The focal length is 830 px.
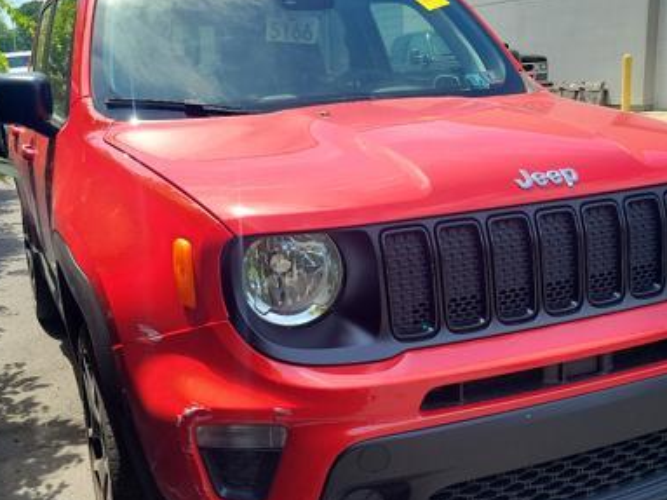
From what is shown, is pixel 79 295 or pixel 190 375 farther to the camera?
pixel 79 295

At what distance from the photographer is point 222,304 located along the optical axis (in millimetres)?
1836

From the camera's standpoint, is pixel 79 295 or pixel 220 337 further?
pixel 79 295

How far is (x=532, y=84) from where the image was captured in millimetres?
3478

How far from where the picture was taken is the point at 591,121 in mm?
2595

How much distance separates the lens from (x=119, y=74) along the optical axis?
2.94m

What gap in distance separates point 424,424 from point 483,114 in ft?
3.86

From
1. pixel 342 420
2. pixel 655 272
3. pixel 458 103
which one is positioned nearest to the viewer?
pixel 342 420

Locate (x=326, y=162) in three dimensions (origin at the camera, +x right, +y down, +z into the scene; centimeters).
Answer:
(-2, -22, 208)

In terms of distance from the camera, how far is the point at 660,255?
221cm

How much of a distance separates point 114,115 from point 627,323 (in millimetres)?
1734

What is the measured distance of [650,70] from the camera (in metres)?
18.2

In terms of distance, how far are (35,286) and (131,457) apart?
3.37 metres

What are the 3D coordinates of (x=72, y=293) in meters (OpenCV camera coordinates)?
(-0.88, 0.15, 2.81)

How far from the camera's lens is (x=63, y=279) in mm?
3023

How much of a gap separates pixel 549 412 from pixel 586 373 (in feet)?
0.55

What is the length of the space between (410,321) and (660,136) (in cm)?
107

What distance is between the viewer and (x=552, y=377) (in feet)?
6.55

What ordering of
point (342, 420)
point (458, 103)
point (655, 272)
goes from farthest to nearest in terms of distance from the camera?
point (458, 103), point (655, 272), point (342, 420)

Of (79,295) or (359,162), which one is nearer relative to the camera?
(359,162)

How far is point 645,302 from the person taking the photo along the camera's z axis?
2.17 meters

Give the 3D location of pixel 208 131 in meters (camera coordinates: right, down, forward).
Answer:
(-0.37, -0.35, 2.47)

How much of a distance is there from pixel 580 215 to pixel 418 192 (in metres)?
0.45
